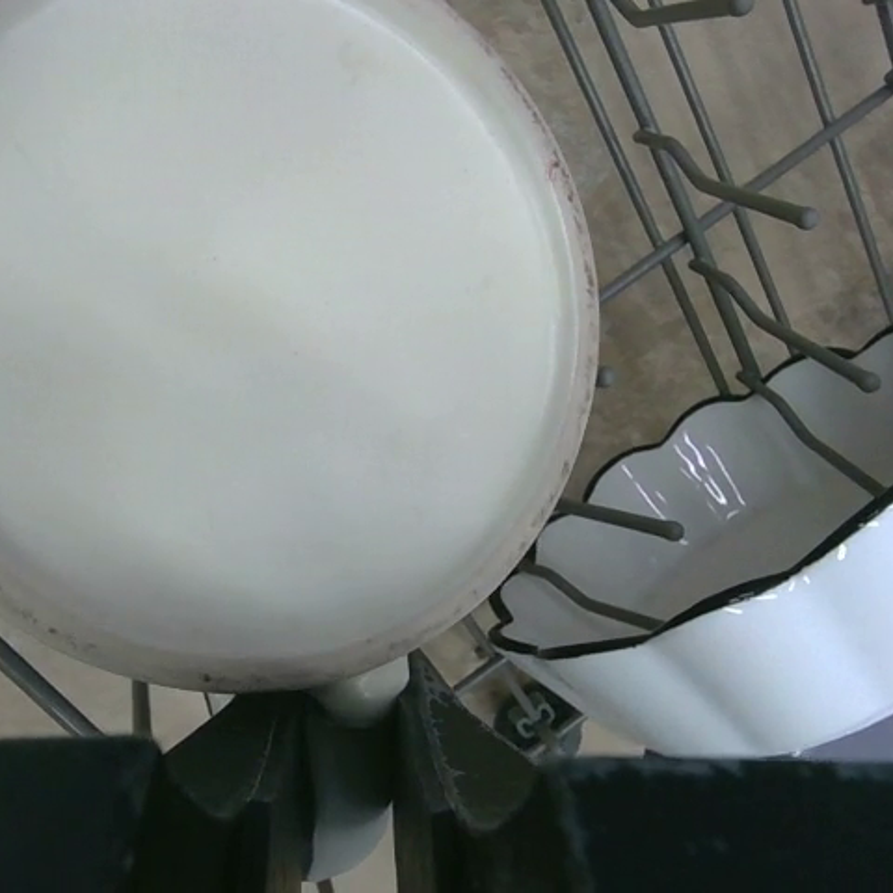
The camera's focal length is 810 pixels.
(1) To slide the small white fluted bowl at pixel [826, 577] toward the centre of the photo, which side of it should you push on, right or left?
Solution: right
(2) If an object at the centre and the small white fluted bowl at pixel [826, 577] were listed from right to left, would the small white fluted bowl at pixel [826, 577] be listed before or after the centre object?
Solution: before
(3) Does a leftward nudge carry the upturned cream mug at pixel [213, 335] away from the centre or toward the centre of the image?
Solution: away from the centre
